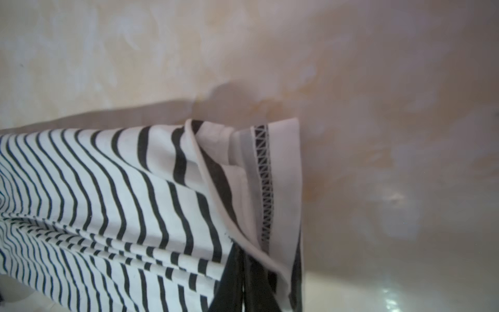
How far is it from the fingertips to the striped cloth near 127,208? Reply in plain English.
It measures 8.6 centimetres.
